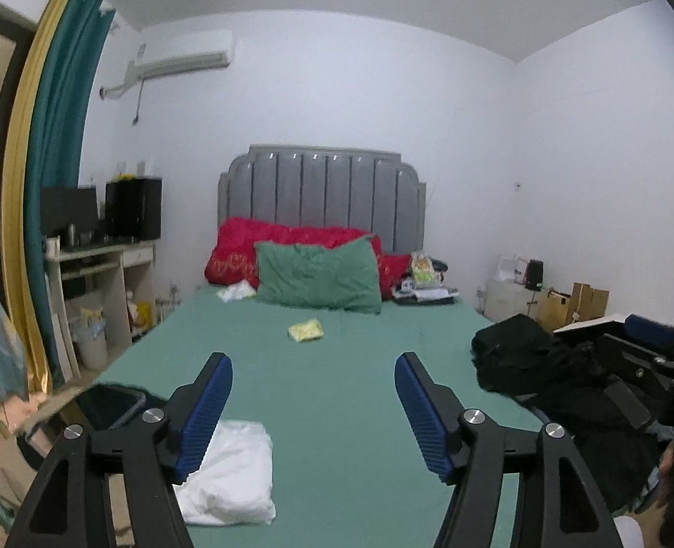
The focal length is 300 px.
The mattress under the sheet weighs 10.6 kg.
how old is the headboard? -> Can't tell from the photo.
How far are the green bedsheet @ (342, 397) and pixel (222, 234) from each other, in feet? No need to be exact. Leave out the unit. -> 4
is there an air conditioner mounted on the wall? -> Yes, there's a white one high up on the left.
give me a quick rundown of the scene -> It's a bedroom with white walls and a large bed in the middle, with pillows at the head end and some white cloth near the front. A desk and curtains are on the left, and dark clothes and cardboard boxes are on the right. Two gripper arms with blue pads reach in from the bottom.
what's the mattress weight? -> 10.6 kg
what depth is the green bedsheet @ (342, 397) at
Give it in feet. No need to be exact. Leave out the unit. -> 2
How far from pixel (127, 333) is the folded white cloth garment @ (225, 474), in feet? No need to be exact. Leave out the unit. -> 6
